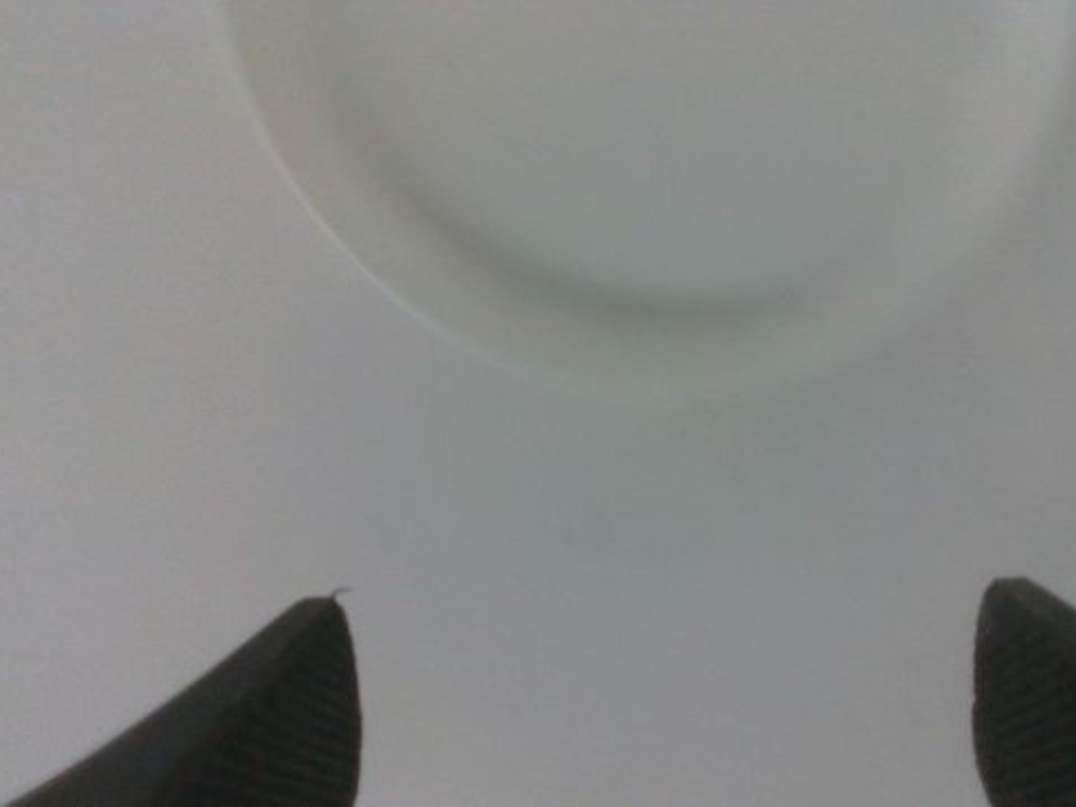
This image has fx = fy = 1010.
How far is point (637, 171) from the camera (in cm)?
24.6
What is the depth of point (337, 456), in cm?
25.2
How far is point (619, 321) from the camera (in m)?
0.251
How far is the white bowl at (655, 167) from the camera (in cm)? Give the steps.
Real size ≈ 17.1 cm
Opposite edges: (310, 202), (1012, 202)
Apparent size = 1012 - 310 = 702 px
Distance = focal length × real size / apparent size = 1010 × 17.1 / 702 = 24.6 cm
